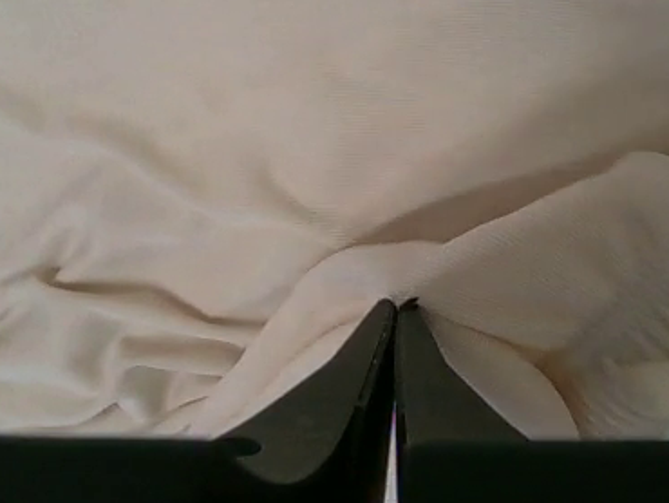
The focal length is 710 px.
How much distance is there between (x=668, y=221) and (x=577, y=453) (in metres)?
0.16

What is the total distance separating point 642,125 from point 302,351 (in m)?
0.14

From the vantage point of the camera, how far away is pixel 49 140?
0.867 feet

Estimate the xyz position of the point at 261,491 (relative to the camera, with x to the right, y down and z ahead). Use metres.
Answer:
(-0.004, 0.014, 0.043)

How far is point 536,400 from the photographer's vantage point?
181mm

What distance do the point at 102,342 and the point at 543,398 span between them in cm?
18.4

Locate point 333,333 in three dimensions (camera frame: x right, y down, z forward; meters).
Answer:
(0.000, 0.028, 0.241)

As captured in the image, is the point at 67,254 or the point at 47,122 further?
the point at 67,254

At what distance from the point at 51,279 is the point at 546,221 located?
0.688 ft

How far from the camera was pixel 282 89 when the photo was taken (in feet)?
0.73

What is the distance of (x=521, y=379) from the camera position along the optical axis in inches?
7.22

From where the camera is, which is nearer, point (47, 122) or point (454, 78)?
point (454, 78)

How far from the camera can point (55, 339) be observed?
30.5 centimetres

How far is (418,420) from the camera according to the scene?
3.32 inches

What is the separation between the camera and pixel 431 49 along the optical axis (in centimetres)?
20.0

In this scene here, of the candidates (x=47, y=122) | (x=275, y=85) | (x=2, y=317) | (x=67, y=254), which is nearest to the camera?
(x=275, y=85)

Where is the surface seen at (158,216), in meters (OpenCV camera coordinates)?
(-0.062, -0.013, 0.264)

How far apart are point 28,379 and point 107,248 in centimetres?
8.3

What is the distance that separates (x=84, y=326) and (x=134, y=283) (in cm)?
3.3

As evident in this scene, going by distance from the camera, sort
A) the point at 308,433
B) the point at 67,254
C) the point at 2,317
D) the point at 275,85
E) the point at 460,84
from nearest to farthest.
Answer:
the point at 308,433, the point at 460,84, the point at 275,85, the point at 67,254, the point at 2,317

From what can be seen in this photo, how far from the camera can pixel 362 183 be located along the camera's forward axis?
229mm

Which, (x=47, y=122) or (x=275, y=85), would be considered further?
(x=47, y=122)

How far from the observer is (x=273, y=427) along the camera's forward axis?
8.3 centimetres
